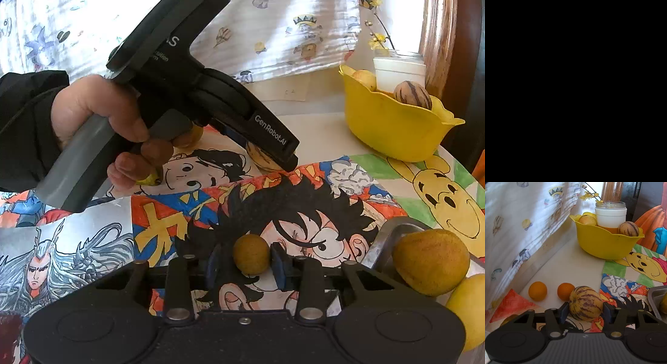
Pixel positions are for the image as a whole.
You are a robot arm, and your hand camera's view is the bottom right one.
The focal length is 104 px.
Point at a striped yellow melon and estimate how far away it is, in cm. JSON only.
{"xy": [586, 303], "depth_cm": 12.8}
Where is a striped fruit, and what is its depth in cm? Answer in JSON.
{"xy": [628, 229], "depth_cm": 19.3}
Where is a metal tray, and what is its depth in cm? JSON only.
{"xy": [653, 295], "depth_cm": 21.0}
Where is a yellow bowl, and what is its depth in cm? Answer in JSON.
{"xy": [603, 243], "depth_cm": 22.7}
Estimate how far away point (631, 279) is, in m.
0.245
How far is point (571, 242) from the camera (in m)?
0.332
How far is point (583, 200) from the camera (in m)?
0.243
